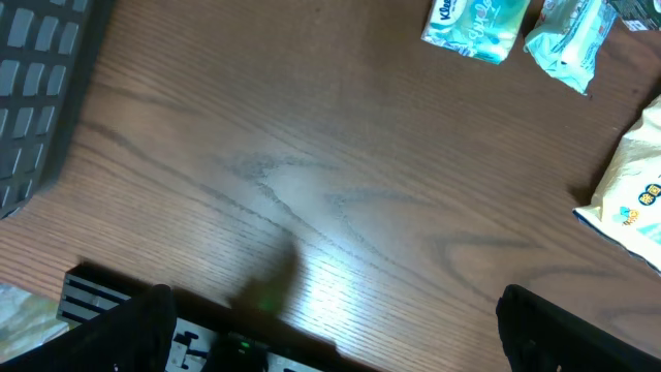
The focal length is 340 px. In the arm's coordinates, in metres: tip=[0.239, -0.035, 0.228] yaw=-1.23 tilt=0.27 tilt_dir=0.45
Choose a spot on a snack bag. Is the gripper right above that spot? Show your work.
Snack bag: at (623, 212)
Spot straight below the gripper: (339, 173)
Offset right in the picture ≈ 0.262 m
Offset up in the picture ≈ -0.027 m
Picture right, in the arm's axes = (cos(yaw), sin(yaw)) = (cos(-1.23), sin(-1.23)) = (0.334, -0.942)
Picture up, in the arm's axes = (-sin(yaw), cos(yaw)) = (0.942, 0.334)
Move = offset right × picture right + offset up × picture up = 0.262 × (0.334, -0.942) + (-0.027) × (0.942, 0.334) = (0.062, -0.256) m
New position = tip + move = (0.239, -0.035) + (0.062, -0.256) = (0.301, -0.291) m
Length of the move = √(0.062² + (-0.256)²) = 0.263 m
Lined up (within 0.02 m)? 0.263 ≥ 0.02, so no
